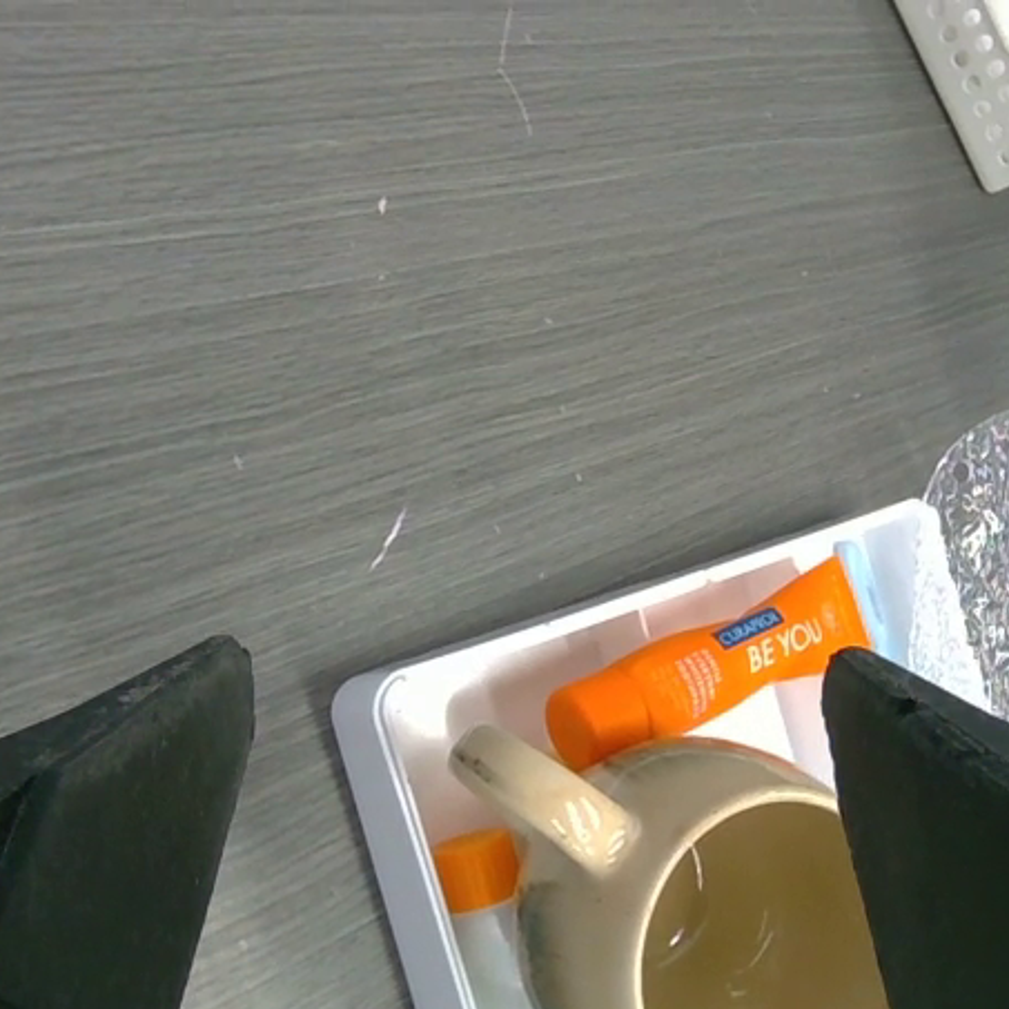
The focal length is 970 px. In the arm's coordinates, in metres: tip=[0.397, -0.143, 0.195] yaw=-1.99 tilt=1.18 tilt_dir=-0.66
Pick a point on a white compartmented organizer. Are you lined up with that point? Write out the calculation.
White compartmented organizer: pixel (402, 807)
Where the gripper would land if it went straight down: (256, 719)
Gap right in the image ≈ 0.036 m
Gap up in the image ≈ -0.026 m
Image right, in the arm's axes = (cos(yaw), sin(yaw)) = (cos(-1.99), sin(-1.99)) = (-0.407, -0.913)
Image up, in the arm's axes = (-sin(yaw), cos(yaw)) = (0.913, -0.407)
Move = gap right × image right + gap up × image up = 0.036 × (-0.407, -0.913) + (-0.026) × (0.913, -0.407) = (-0.038, -0.022) m
Target = tip + move = (0.397, -0.143) + (-0.038, -0.022) = (0.359, -0.165) m
Length of the move = √((-0.038)² + (-0.022)²) = 0.044 m
Lined up (within 0.02 m)? 0.044 ≥ 0.02, so no
